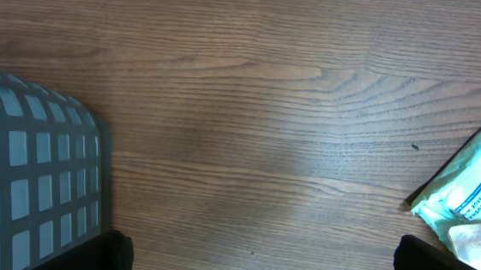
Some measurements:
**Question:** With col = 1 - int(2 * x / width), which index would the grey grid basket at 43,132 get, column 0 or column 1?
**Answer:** column 1

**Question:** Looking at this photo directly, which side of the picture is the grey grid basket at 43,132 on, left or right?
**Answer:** left

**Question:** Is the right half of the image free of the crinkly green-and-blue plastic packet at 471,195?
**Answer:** no

